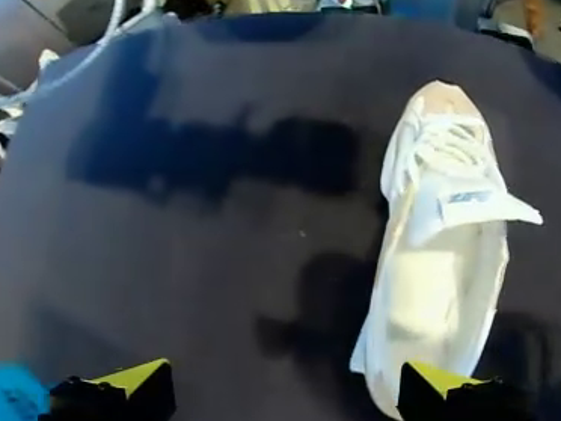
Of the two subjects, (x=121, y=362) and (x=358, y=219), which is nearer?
(x=358, y=219)

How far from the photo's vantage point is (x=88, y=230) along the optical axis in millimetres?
393

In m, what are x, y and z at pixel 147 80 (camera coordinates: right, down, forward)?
(-0.206, -0.205, 0.437)

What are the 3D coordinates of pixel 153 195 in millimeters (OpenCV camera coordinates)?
(-157, -21, 372)

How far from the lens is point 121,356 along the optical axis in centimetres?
32.8

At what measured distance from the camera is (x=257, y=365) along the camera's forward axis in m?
0.285

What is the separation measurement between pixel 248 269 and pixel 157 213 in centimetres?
13.7

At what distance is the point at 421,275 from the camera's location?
22.7 cm

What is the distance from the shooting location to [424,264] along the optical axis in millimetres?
230

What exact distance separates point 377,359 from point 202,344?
7.70 inches

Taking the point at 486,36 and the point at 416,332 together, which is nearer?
the point at 416,332

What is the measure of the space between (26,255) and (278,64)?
51.8 centimetres

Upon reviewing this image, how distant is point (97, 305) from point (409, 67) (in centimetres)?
48.8

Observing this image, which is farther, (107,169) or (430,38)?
(107,169)

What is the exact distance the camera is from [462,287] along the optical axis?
22.4 cm

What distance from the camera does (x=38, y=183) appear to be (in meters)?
0.467

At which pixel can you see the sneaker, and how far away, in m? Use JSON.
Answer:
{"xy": [447, 252], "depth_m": 0.233}

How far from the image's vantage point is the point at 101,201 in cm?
39.8
